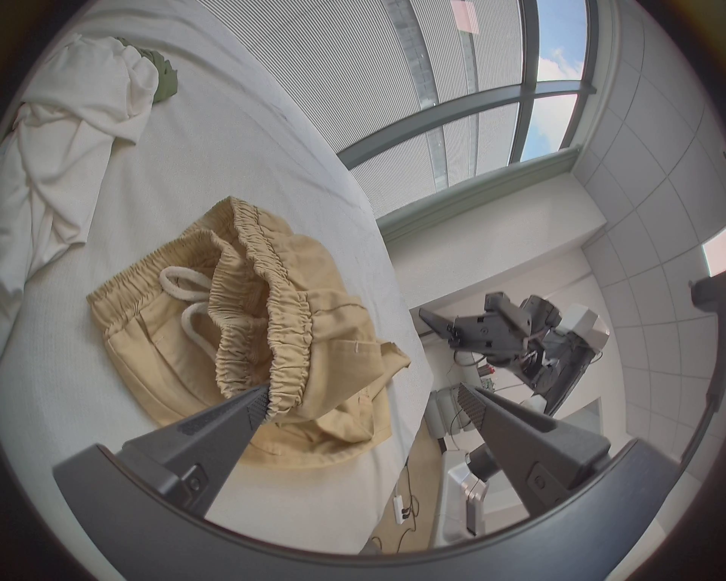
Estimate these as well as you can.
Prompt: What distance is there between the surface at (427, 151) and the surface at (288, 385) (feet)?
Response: 5.7 ft

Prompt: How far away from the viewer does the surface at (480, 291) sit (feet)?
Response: 7.1 ft

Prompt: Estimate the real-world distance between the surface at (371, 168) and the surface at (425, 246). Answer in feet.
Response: 3.2 ft

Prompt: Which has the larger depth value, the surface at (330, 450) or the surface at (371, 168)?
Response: the surface at (371, 168)

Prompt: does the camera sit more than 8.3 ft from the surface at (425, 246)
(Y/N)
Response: N

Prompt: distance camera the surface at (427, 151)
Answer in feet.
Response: 4.2 ft

